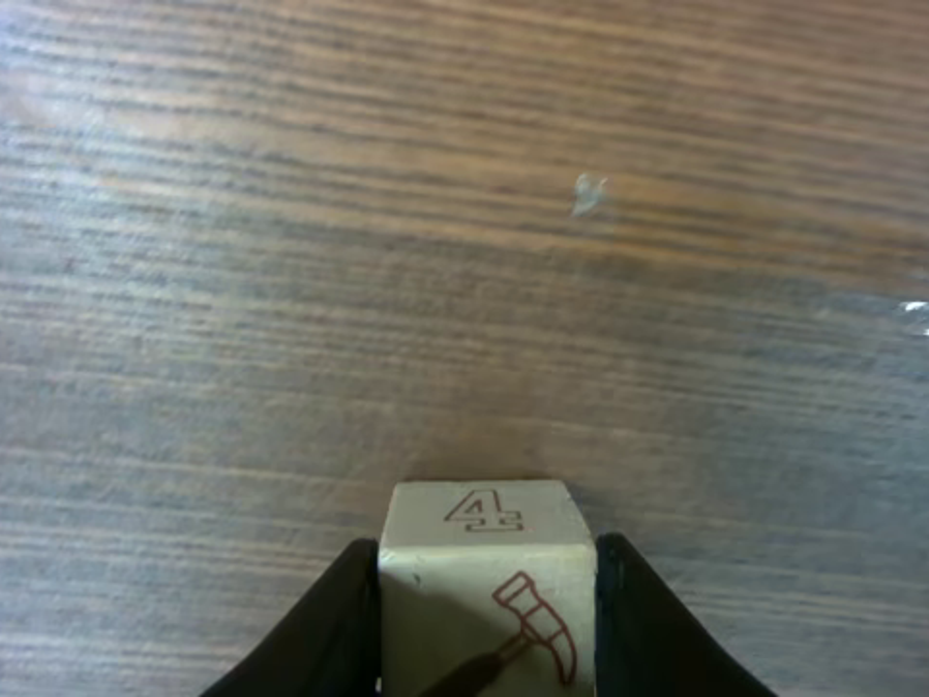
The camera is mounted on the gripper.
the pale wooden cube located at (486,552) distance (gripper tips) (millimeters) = 15
